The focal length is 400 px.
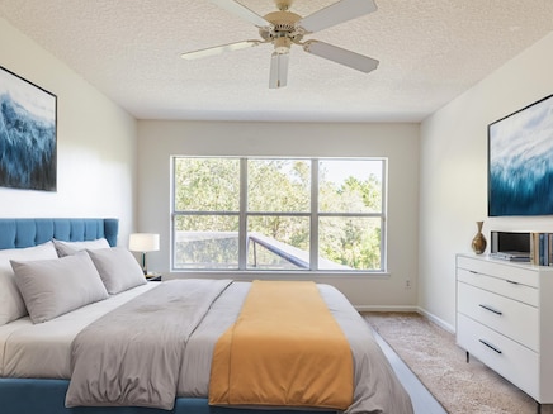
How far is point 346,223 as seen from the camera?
547 cm

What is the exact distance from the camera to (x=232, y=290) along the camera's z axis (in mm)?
3228

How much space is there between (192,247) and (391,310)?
2.78 meters

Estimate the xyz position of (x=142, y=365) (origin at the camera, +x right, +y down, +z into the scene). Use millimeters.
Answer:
(-642, 762, 1908)

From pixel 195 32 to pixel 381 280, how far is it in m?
3.80

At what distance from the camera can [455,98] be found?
14.2 feet

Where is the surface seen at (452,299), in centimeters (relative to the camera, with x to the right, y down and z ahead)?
(188, 99, 427)

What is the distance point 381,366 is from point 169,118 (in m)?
4.29

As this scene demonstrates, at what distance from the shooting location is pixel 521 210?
3.10 metres

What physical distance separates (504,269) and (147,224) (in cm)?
415

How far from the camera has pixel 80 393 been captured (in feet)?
6.18

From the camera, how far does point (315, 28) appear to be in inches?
87.7

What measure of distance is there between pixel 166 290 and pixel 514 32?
10.1 feet

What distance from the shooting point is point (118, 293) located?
316 centimetres

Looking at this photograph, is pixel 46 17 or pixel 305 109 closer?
pixel 46 17

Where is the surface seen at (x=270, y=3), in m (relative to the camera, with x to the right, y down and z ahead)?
(-0.03, -1.24, 2.54)

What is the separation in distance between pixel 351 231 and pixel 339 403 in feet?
12.3

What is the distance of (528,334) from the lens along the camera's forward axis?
7.93 ft

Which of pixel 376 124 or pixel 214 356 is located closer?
pixel 214 356

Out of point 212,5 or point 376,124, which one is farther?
point 376,124

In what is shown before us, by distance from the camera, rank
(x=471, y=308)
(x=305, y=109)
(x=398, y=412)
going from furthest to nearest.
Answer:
1. (x=305, y=109)
2. (x=471, y=308)
3. (x=398, y=412)

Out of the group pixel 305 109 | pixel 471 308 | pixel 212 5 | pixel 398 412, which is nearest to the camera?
pixel 398 412

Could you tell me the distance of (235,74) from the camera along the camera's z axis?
3.66m
